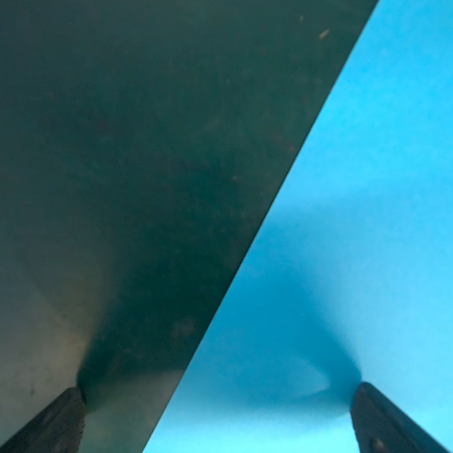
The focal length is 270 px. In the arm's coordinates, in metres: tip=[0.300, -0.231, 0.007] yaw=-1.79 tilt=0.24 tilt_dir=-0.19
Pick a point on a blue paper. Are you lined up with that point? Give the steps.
Blue paper: at (421, 227)
Where the gripper would land: (216, 383)
Error right in the picture ≈ 0.061 m
Error up in the picture ≈ 0.054 m
Picture right, in the arm's axes = (cos(yaw), sin(yaw)) = (cos(-1.79), sin(-1.79)) = (-0.217, -0.976)
Picture up, in the arm's axes = (-sin(yaw), cos(yaw)) = (0.976, -0.217)
Move = error right * picture right + error up * picture up = 0.061 * (-0.217, -0.976) + 0.054 * (0.976, -0.217) = (0.039, -0.071) m
New position = tip + move = (0.300, -0.231) + (0.039, -0.071) = (0.339, -0.302) m
Length of the move = sqrt(0.039^2 + (-0.071)^2) = 0.081 m
Lined up (within 0.02 m)? 0.081 >= 0.02, so no
